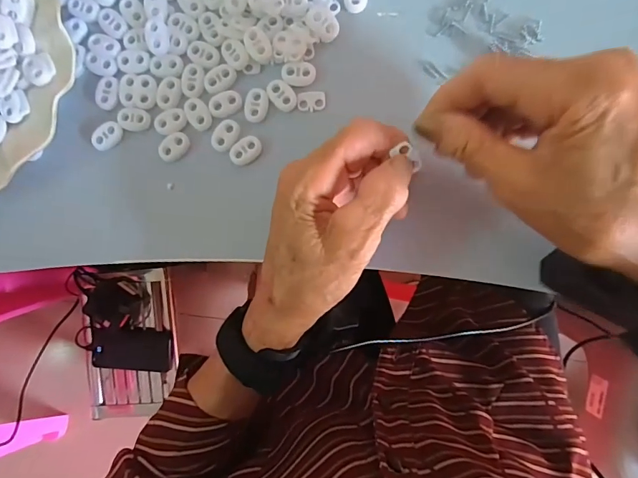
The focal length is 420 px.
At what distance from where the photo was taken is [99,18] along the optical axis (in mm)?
267

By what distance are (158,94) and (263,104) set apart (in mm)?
69

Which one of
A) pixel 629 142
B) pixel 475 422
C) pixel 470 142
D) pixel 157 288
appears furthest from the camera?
pixel 157 288

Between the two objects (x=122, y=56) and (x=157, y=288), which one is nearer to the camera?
(x=122, y=56)

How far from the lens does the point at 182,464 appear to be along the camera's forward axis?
0.28m

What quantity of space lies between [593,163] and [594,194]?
0.039 feet

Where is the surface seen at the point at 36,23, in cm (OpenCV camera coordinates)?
(-18.0, -13.7, 25.5)

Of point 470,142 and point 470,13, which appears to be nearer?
point 470,142

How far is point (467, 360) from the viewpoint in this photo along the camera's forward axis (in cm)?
41.3

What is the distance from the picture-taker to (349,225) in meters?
0.20

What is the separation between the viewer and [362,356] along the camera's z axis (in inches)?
15.14

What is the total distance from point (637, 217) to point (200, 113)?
9.22 inches

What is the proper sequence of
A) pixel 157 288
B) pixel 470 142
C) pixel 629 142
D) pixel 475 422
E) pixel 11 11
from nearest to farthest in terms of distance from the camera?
pixel 629 142 < pixel 470 142 < pixel 11 11 < pixel 475 422 < pixel 157 288

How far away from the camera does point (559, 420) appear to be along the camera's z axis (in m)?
0.38

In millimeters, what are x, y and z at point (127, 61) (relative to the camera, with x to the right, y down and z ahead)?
(-126, -116, 268)

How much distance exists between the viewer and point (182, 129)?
0.891ft

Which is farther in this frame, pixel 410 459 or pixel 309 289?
pixel 410 459

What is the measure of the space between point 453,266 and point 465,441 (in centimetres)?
13.9

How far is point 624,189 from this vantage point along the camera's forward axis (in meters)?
0.17

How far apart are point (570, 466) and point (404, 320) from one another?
0.631 feet

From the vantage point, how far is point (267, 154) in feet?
0.91

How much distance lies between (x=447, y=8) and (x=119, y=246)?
27.6cm

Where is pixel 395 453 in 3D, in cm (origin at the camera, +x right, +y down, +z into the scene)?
(4.7, 13.5, 26.7)
